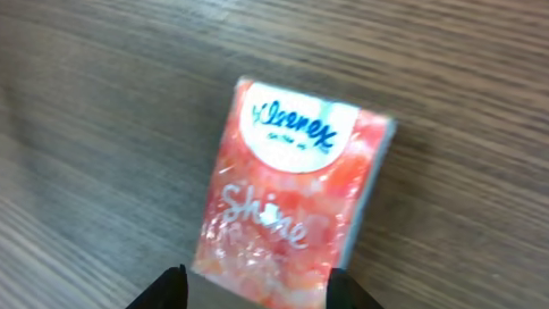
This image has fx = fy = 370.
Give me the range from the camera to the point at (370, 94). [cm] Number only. 13.8
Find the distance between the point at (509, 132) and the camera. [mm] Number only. 125
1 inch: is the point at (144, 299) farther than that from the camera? yes
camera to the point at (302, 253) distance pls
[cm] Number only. 11.7
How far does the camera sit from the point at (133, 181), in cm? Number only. 17.6
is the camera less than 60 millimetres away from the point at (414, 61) no
